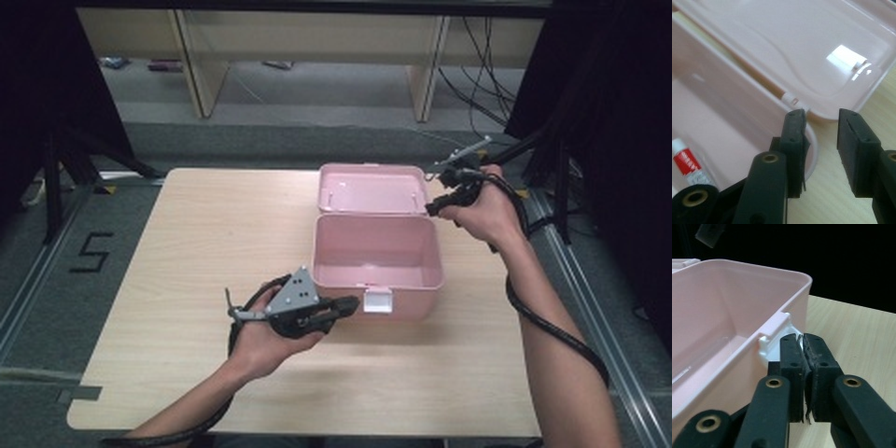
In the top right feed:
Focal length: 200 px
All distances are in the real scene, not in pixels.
**Could you work out the distance between pixel (734, 154) and pixel (676, 135)?**
I'd say 7.9 cm.

**Checking: how far is the red label located at (689, 165) from my camera right now?**
It's 23.8 cm away.

**Which is closer to where the photo was taken from, pixel (856, 175) or pixel (734, 154)?**
Pixel (856, 175) is nearer the lens.

**Is pixel (793, 127) at a shallower depth than pixel (845, 181)? Yes or no?**
yes

**How far are the red label located at (689, 165) and pixel (732, 176) from each other?**
I get 4.9 cm.

**Which of these is closer to the viewer: pixel (792, 129) or pixel (676, 135)?**
I'd say pixel (792, 129).

